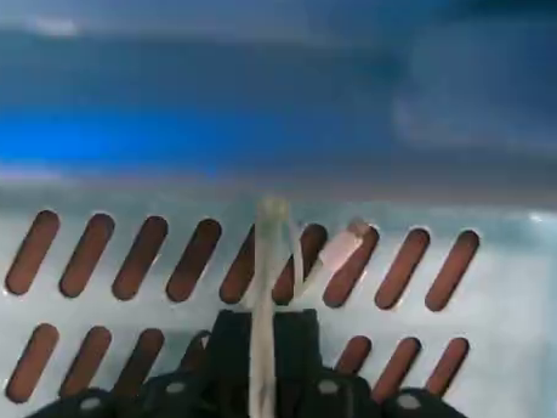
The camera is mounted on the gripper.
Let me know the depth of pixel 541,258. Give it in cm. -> 19.6
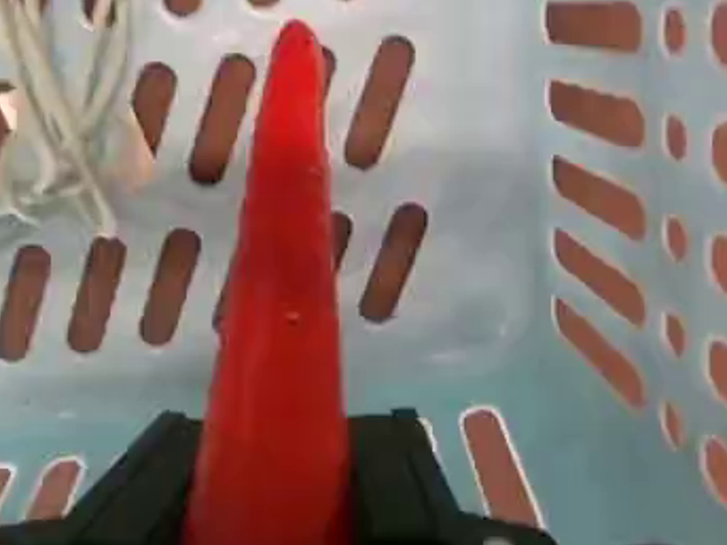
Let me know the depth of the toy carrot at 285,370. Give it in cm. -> 13.2
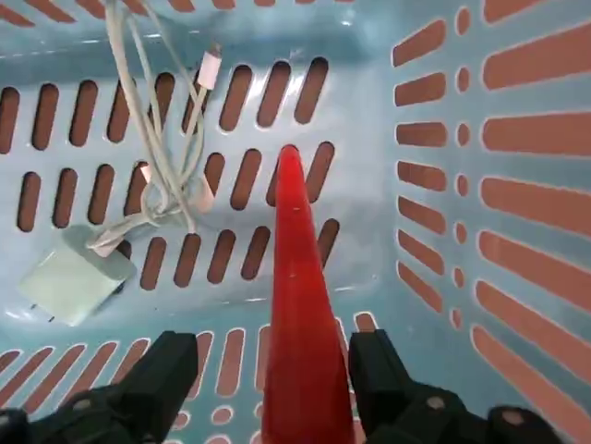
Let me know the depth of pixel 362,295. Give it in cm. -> 23.5
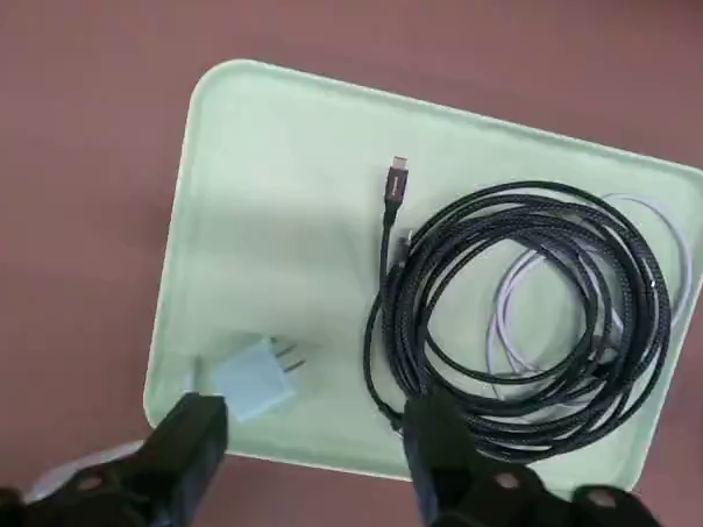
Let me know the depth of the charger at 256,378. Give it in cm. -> 31.8
